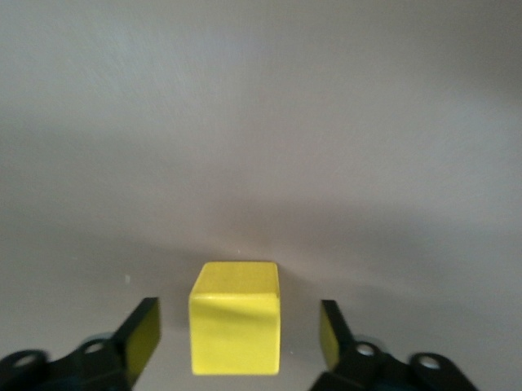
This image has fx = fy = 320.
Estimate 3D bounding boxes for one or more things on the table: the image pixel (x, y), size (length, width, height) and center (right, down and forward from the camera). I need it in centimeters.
1. yellow cube: [235, 311]; [5.0, 4.8, 4.8]; [-1.3, 7.1, 19.4] cm

